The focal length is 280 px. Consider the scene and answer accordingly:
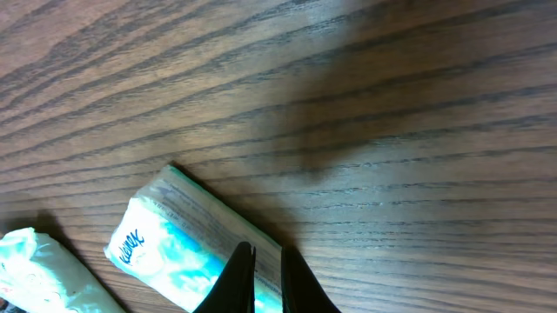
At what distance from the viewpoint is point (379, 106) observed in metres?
0.085

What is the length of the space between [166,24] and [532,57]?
3.98 inches

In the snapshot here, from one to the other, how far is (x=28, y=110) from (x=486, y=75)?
0.582 feet

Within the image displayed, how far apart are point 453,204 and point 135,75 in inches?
4.77

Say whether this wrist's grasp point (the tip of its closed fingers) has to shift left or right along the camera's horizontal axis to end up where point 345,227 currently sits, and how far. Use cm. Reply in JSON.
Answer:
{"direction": "right", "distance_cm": 2.8}

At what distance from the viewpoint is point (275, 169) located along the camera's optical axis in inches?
4.25

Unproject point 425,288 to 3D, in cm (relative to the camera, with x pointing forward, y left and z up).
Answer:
(12.0, -6.4, -5.7)

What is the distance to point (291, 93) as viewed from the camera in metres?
0.090

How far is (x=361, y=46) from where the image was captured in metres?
0.077

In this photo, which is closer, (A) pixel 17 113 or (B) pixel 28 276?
(A) pixel 17 113

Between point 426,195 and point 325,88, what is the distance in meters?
0.051

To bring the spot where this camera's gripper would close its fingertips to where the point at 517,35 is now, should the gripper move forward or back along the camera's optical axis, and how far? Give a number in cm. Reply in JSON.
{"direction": "back", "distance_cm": 2.8}

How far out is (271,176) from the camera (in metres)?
0.110

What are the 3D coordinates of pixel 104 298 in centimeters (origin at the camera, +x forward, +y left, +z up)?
(20.3, 12.5, -10.4)

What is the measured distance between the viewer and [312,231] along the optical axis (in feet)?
0.395

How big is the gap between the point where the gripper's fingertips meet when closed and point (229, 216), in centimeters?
3.3

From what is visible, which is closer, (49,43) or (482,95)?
(482,95)

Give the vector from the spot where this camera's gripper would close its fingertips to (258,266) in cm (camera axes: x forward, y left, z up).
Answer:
(1.8, 0.7, -1.0)

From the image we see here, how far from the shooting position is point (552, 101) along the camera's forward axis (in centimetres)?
7.2

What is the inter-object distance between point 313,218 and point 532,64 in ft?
0.271

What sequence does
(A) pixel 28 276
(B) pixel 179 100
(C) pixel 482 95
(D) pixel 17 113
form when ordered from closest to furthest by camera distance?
(C) pixel 482 95, (B) pixel 179 100, (D) pixel 17 113, (A) pixel 28 276

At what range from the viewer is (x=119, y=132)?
0.393ft

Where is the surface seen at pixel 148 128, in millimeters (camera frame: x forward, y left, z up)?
(114, 52, 11)

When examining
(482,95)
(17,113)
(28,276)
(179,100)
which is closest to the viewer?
(482,95)

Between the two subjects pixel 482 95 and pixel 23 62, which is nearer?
pixel 482 95

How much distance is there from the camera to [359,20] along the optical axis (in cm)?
7.4

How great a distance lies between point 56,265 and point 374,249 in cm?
19.1
